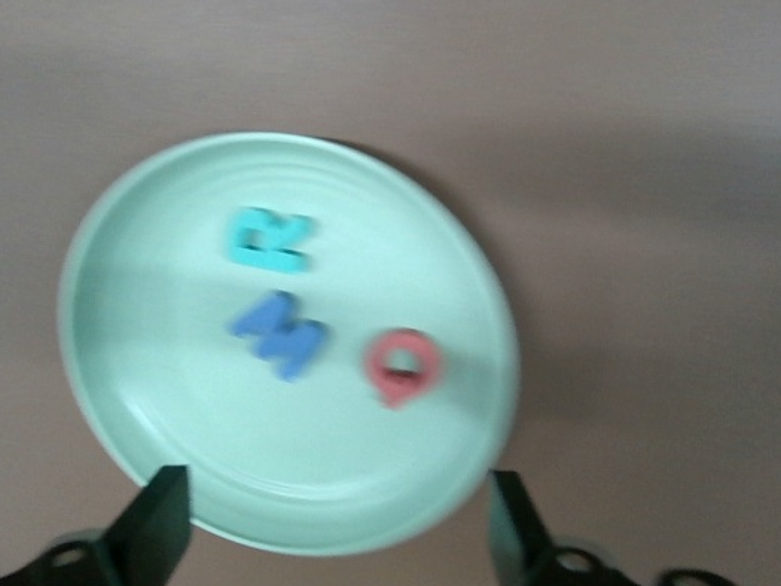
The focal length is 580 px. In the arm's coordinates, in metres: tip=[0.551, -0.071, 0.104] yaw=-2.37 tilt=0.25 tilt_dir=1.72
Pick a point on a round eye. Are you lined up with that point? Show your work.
Round eye: at (402, 365)
Spot straight below the gripper: (385, 362)
Gap right in the picture ≈ 0.007 m
Gap up in the picture ≈ -0.003 m
Picture right, in the arm's axes = (cos(yaw), sin(yaw)) = (cos(-2.37), sin(-2.37)) = (-0.717, -0.697)
Picture up, in the arm's axes = (-sin(yaw), cos(yaw)) = (0.697, -0.717)
Move = gap right × picture right + gap up × picture up = 0.007 × (-0.717, -0.697) + (-0.003) × (0.697, -0.717) = (-0.007, -0.003) m
Goal = tip + move = (0.551, -0.071) + (-0.007, -0.003) = (0.544, -0.074) m
Distance to move = √((-0.007)² + (-0.003)²) = 0.008 m
Lined up (within 0.02 m)? 0.008 < 0.02, so yes
